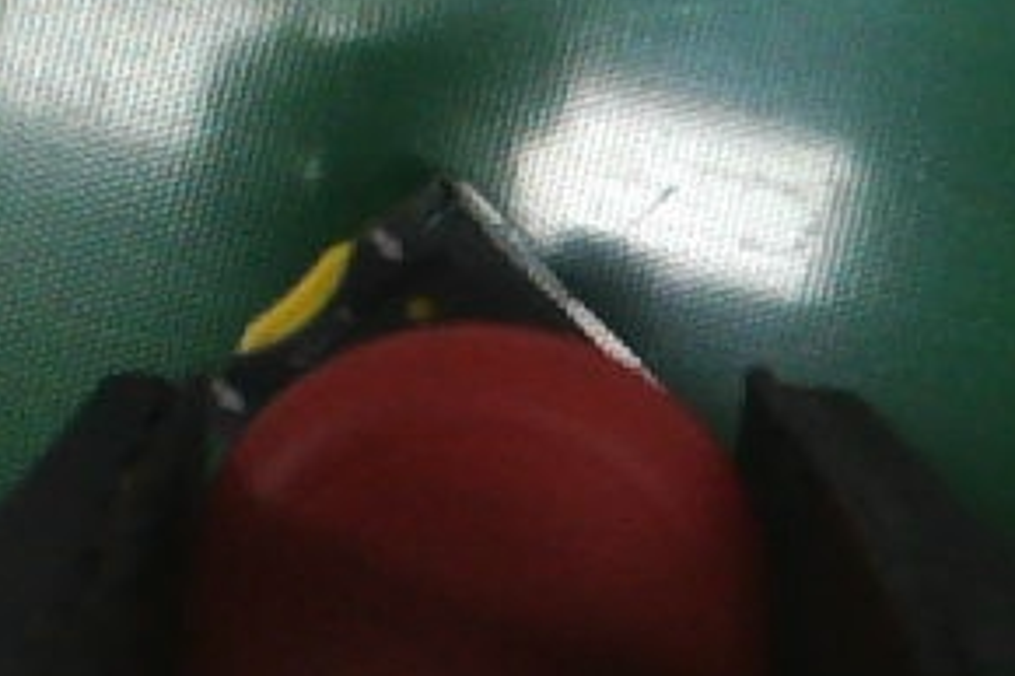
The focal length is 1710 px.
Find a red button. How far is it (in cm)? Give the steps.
Location: (477, 656)
Opposite edges: (194, 637), (761, 637)
Size in pixels = 761 - 194 = 567 px
Real size ≈ 3.7 cm
Distance from the camera = focal length × real size / size in pixels = 1710 × 3.7 / 567 = 11.2 cm
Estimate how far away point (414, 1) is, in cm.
18.6
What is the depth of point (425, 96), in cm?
18.6
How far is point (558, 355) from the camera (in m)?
0.115
